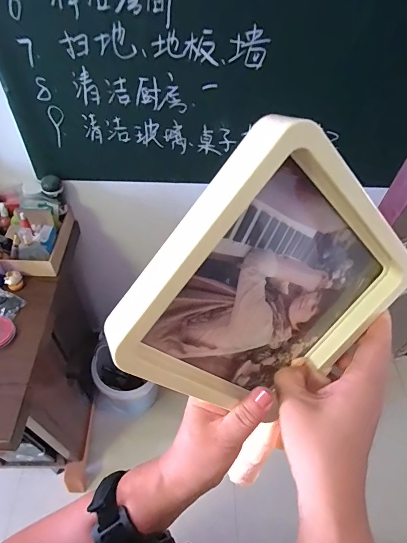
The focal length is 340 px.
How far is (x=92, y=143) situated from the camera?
0.853 metres

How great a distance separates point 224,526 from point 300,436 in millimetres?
558

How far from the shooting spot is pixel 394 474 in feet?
4.682

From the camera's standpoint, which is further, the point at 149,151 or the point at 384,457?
the point at 384,457

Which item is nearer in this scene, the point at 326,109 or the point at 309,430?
the point at 309,430

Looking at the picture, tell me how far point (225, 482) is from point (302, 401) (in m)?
0.535

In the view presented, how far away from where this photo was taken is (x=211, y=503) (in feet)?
2.155

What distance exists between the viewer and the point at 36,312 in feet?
2.701

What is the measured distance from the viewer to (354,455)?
22.6cm

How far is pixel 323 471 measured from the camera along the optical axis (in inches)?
8.76

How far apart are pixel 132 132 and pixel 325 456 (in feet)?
2.614

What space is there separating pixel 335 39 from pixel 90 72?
1.635 feet

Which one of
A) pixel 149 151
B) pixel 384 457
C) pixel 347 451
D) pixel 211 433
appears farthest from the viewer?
pixel 384 457

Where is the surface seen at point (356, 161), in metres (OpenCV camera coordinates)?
(0.365, -0.259, 0.856)

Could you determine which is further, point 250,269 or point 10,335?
point 10,335

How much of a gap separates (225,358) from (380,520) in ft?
5.406

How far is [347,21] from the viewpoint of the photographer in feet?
2.309

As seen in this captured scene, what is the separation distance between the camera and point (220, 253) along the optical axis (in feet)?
0.711

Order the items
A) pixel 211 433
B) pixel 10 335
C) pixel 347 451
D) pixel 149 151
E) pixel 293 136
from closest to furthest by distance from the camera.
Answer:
pixel 293 136
pixel 347 451
pixel 211 433
pixel 10 335
pixel 149 151

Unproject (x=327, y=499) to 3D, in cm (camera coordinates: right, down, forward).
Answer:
(8.1, 14.8, 21.9)

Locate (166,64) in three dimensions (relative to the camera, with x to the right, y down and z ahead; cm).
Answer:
(-7.6, -42.0, 73.1)

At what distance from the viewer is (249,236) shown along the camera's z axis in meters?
0.221

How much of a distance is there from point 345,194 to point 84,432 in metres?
1.282
